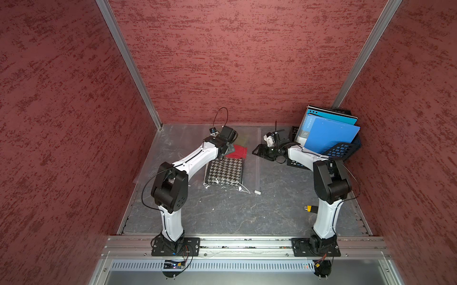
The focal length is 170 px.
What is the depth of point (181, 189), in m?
0.490
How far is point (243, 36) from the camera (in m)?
0.810
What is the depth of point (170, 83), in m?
1.012
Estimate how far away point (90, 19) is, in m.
0.670
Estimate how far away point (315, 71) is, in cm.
95.1
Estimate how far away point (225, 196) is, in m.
0.908
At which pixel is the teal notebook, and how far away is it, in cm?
(317, 111), 87.6 cm
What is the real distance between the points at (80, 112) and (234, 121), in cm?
83.7
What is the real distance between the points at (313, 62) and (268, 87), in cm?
26.2
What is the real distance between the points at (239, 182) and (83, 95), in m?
0.751
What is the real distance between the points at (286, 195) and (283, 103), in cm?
57.0
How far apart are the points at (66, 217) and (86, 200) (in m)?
0.083
